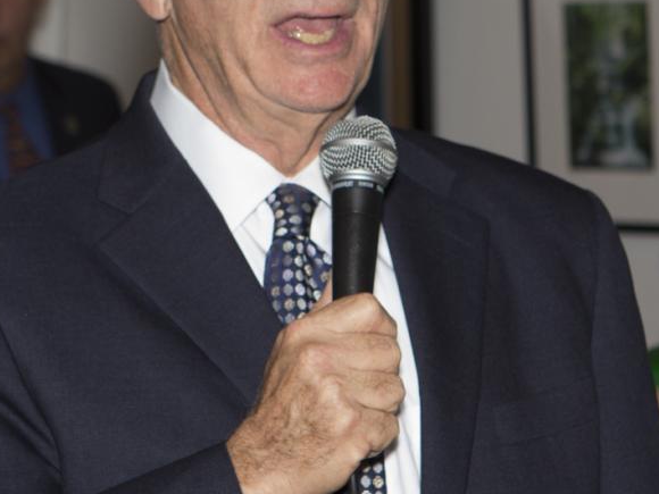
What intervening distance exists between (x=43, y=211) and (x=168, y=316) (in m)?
0.17

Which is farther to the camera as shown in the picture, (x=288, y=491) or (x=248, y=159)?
(x=248, y=159)

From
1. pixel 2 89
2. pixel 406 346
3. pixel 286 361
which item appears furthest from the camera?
pixel 2 89

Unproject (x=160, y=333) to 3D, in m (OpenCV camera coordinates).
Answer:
(-0.16, 0.08, 1.57)

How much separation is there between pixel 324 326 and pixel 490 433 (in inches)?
15.3

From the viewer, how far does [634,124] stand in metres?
4.25

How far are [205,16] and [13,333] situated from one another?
36cm

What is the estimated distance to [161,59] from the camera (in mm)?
1810

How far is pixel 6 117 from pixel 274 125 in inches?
105

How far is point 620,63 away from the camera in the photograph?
426 cm

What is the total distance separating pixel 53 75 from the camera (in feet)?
14.3

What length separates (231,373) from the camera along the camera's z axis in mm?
1560

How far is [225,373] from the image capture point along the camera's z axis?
1.56m

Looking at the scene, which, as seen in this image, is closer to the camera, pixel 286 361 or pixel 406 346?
pixel 286 361

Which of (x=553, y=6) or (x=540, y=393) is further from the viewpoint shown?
(x=553, y=6)

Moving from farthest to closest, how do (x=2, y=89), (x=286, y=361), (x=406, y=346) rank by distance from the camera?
(x=2, y=89) > (x=406, y=346) > (x=286, y=361)

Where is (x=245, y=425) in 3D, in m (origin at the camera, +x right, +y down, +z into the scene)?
(-0.07, 0.15, 1.42)

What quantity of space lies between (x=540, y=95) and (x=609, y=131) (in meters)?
0.21

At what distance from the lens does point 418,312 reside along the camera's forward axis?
1648 mm

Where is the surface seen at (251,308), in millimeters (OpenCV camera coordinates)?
(-73, 57, 1593)

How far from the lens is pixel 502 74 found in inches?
176

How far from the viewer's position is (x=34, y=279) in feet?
5.21

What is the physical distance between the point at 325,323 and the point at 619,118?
307 centimetres
